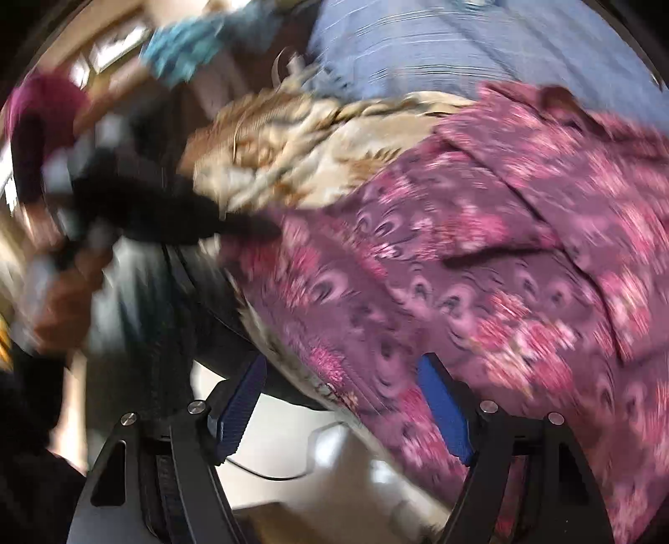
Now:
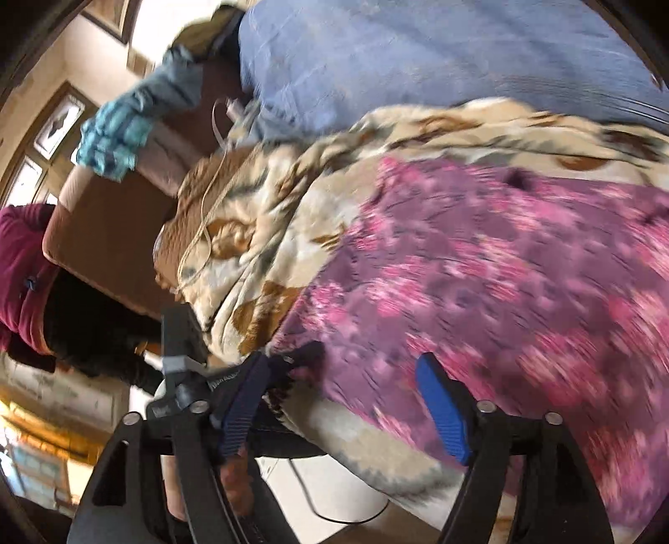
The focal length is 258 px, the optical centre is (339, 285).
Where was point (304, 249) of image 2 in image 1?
[325, 164]
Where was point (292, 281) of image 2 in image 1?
[305, 187]
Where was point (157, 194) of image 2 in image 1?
[197, 111]
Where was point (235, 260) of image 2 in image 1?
[252, 170]
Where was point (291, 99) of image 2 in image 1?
[350, 67]
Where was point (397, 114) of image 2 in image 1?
[438, 98]
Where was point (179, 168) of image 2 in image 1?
[226, 96]
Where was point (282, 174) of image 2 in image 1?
[323, 116]
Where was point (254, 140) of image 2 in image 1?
[305, 89]
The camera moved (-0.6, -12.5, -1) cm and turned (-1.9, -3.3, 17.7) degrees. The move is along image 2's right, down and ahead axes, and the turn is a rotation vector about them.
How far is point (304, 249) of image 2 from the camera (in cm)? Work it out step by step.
In image 1: (325, 164)
Lens distortion: too large to triangulate
Estimated depth ≈ 35.3 cm
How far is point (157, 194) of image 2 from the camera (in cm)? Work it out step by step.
In image 1: (197, 111)
Lens distortion: too large to triangulate
Estimated depth ≈ 55.0 cm
